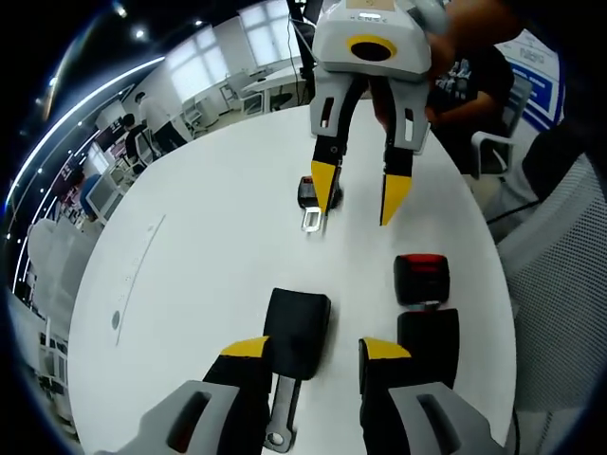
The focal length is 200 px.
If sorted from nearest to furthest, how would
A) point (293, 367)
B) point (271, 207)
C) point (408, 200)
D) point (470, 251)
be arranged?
point (293, 367) → point (470, 251) → point (408, 200) → point (271, 207)

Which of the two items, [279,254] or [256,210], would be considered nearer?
[279,254]

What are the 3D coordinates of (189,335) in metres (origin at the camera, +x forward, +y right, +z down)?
(0.180, -0.141, 0.108)

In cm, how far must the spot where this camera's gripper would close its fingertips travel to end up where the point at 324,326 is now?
3.7

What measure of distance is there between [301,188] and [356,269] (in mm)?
123

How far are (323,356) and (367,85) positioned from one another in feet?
0.80

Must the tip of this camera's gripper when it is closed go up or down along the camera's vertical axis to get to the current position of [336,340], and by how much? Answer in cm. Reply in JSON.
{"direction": "down", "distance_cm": 2.8}

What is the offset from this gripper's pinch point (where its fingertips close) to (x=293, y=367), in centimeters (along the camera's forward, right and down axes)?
(1.5, -1.8, 3.8)

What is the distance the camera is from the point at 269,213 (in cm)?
25.7

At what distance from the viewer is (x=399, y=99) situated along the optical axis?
11.6cm

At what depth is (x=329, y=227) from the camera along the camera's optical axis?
225 mm

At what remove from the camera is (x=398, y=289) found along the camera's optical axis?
0.517 feet

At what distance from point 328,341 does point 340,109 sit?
196 mm

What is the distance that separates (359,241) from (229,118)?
155.71 inches

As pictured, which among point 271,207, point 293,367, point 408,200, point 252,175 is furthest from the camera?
point 252,175

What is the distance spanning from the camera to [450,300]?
0.497 ft

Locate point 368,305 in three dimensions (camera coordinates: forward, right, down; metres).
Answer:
(0.168, 0.050, 0.058)

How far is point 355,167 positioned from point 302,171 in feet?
0.27

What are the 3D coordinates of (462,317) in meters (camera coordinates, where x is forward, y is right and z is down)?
(0.139, 0.140, 0.071)

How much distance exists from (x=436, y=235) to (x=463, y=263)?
44mm

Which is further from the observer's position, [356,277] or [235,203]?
[235,203]

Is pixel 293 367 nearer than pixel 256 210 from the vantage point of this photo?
Yes

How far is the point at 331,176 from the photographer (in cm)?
16.0

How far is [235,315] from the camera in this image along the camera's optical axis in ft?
0.61

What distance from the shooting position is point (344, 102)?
0.14 metres

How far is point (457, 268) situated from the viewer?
166 millimetres

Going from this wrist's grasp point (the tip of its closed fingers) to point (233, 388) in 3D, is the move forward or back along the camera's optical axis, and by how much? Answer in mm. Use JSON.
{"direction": "back", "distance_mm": 65}
